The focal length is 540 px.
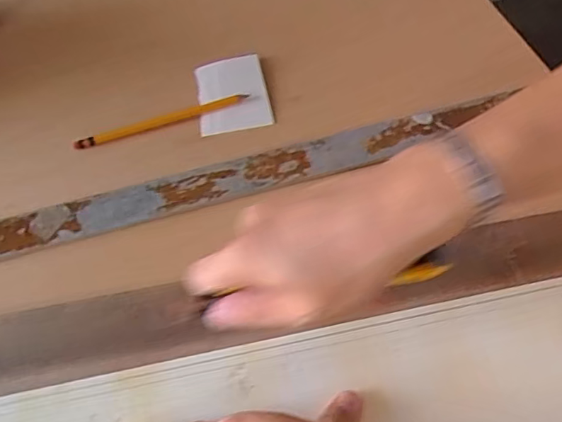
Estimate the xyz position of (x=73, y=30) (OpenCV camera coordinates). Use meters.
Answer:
(-0.223, -0.194, 0.585)

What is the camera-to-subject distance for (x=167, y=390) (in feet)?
1.17

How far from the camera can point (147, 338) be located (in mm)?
378

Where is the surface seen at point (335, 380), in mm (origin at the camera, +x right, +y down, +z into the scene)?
(35, 110, 351)

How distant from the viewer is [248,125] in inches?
19.23

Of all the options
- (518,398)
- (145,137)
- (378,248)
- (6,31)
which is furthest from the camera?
(6,31)

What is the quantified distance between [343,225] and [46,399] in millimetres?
237

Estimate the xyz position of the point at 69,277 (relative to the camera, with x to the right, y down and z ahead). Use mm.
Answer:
(-160, 50, 411)

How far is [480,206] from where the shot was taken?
0.831 ft

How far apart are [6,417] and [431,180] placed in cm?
30.3

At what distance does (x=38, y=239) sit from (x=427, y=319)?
0.993 feet

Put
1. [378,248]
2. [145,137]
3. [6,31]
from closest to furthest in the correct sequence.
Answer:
[378,248] < [145,137] < [6,31]

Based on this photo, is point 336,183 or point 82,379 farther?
point 82,379

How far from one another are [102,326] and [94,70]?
29.4cm

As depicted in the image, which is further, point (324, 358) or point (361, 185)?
point (324, 358)

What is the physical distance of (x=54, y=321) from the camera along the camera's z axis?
391mm

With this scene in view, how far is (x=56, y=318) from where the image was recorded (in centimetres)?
39.2

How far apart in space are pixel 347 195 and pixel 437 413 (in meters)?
0.17

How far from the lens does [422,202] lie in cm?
25.5

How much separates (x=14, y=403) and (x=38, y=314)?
65 millimetres

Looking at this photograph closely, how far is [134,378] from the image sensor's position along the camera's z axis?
0.36m

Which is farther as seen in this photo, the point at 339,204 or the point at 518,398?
the point at 518,398

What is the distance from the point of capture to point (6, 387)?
0.36 metres
